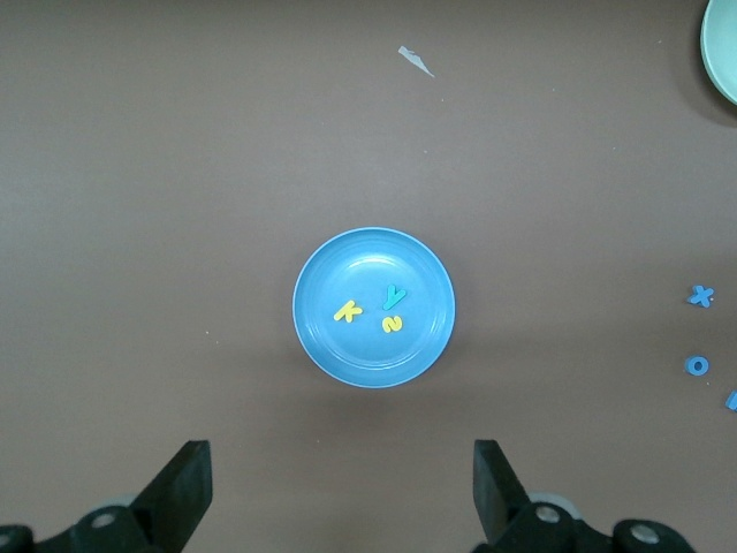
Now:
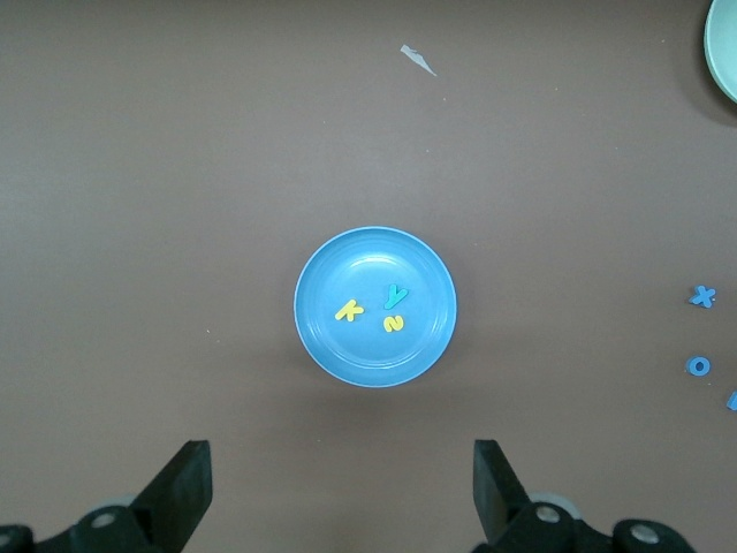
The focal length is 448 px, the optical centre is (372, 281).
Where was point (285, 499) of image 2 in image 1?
[284, 500]
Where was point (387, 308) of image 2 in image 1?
[386, 308]
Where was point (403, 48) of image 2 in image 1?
[401, 50]
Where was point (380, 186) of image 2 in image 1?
[378, 186]
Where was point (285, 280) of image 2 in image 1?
[283, 281]
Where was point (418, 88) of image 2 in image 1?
[416, 89]
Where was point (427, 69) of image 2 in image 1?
[425, 70]
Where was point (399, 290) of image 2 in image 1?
[397, 291]
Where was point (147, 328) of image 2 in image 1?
[146, 330]
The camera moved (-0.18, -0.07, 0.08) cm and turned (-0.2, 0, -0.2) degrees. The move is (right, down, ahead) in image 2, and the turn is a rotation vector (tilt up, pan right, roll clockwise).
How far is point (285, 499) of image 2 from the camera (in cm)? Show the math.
Match in image 1: (284, 500)
Lens distortion: small
Without the rotation = (284, 500) rotated by (0.2, 0, 0.2) degrees = (283, 498)
Shift in x = 283 − 285 = -2 px, too small to triangulate
Depth by eye ≈ 59.0 cm
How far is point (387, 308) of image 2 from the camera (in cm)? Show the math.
Match in image 1: (386, 308)
Lens distortion: small
Without the rotation = (386, 308) rotated by (0.2, 0, 0.2) degrees = (386, 306)
Shift in y = 306 − 308 = -2 px, too small to triangulate
Depth by eye ≈ 55.7 cm
